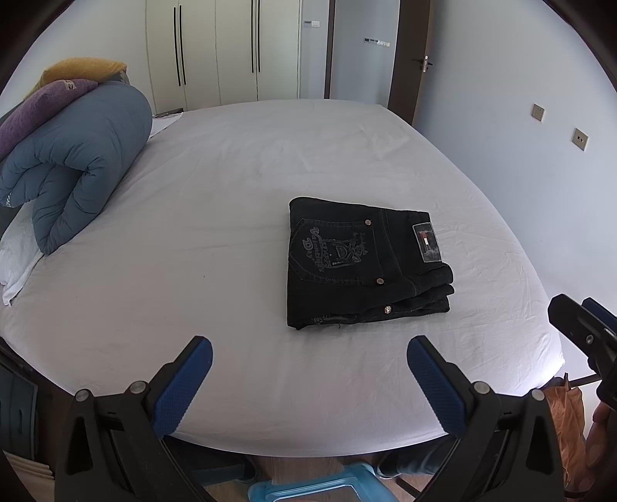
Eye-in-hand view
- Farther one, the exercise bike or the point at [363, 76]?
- Exercise bike not found.
- Calculate the distance from the folded black pants at [366, 263] to the point at [482, 328].
- 238 mm.
